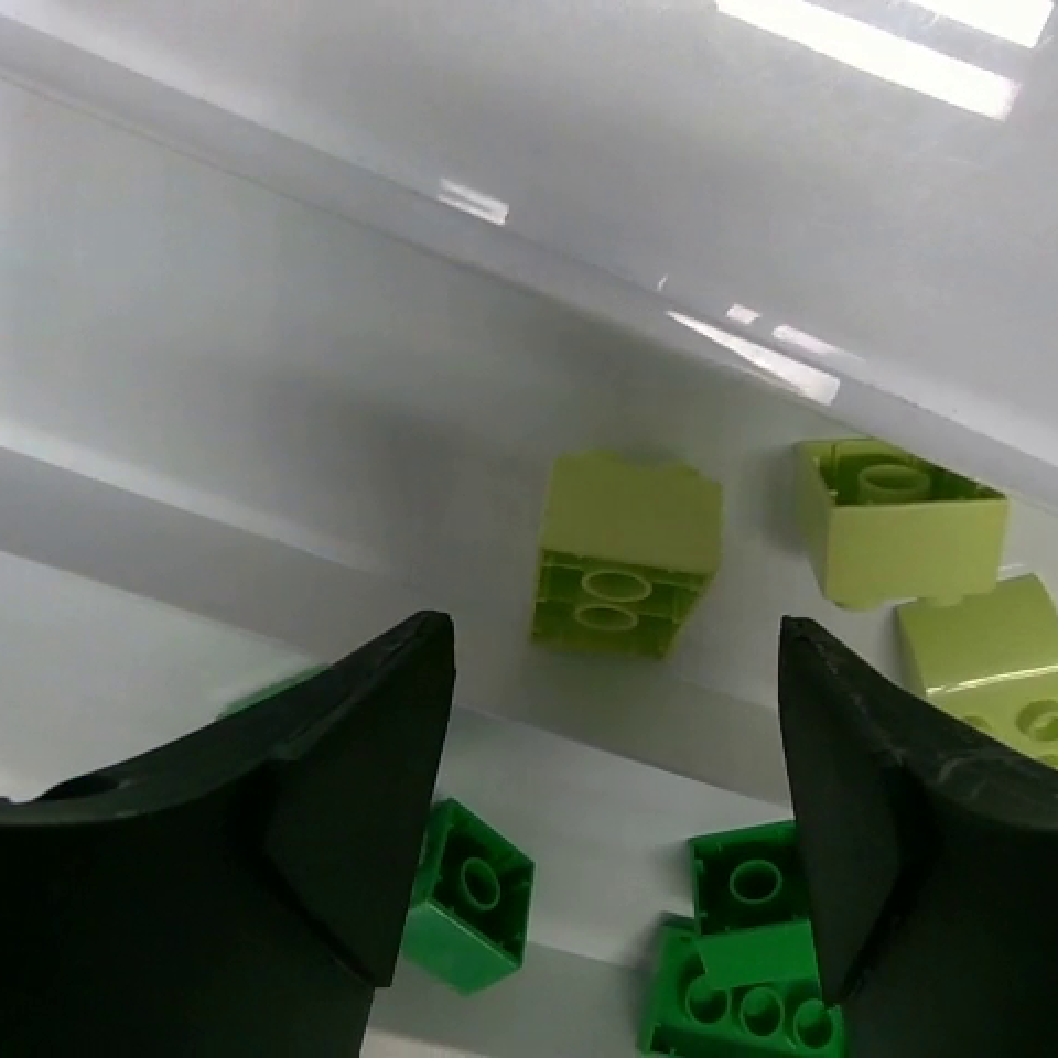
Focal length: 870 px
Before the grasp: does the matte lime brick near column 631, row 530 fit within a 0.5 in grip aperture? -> no
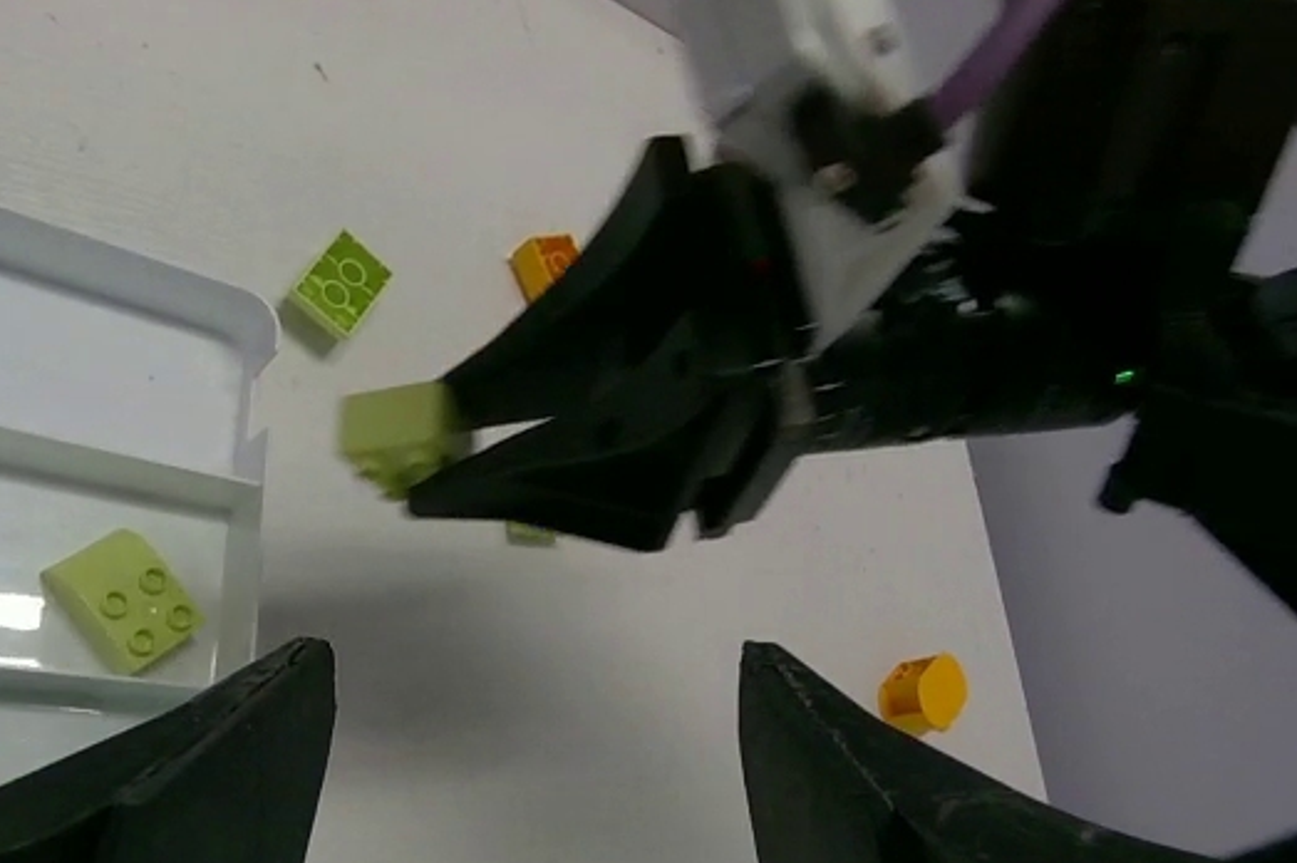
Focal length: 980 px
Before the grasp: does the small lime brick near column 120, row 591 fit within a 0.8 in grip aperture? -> no
